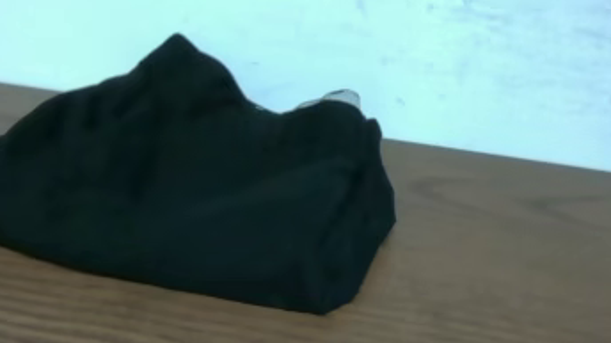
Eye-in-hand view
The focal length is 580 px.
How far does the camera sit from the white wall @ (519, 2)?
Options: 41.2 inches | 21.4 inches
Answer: 21.4 inches
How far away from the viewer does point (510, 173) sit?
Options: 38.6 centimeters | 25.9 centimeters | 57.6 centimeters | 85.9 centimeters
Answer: 57.6 centimeters
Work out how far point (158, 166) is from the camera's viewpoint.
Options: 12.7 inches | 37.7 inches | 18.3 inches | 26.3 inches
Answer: 18.3 inches
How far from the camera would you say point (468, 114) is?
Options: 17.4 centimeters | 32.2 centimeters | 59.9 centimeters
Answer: 59.9 centimeters
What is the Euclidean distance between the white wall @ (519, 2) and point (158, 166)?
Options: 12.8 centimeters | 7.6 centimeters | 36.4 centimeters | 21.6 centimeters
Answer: 36.4 centimeters
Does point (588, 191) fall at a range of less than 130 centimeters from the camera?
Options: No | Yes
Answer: Yes
